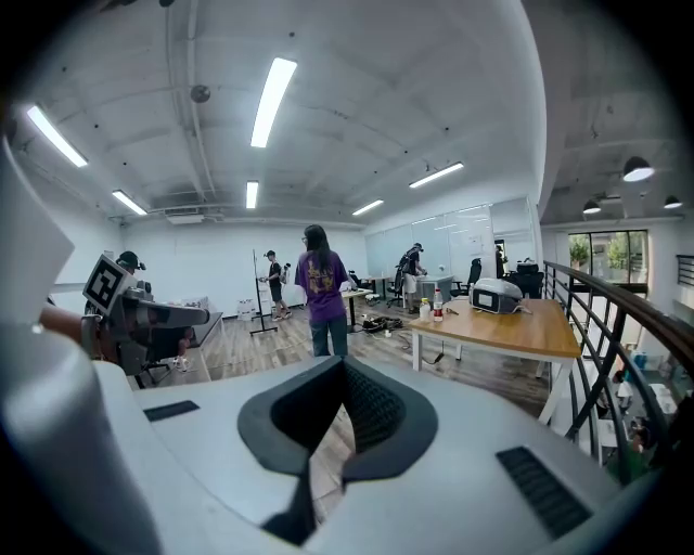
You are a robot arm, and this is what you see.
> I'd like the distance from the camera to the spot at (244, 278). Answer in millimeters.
4475 millimeters
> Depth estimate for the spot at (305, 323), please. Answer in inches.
144.5 inches
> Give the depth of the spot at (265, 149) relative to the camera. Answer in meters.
2.659 meters
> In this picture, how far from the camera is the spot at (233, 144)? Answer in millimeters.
2245 millimeters
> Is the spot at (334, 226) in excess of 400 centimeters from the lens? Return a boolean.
true
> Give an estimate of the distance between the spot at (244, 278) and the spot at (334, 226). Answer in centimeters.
361.7 centimeters
